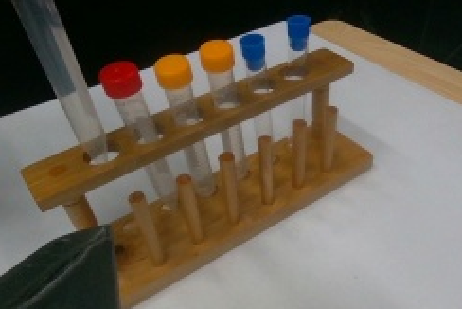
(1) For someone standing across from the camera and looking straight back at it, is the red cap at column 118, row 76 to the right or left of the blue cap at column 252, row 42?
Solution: right
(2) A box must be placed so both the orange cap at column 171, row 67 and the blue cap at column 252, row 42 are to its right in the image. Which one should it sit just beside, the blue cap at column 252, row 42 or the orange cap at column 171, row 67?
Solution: the orange cap
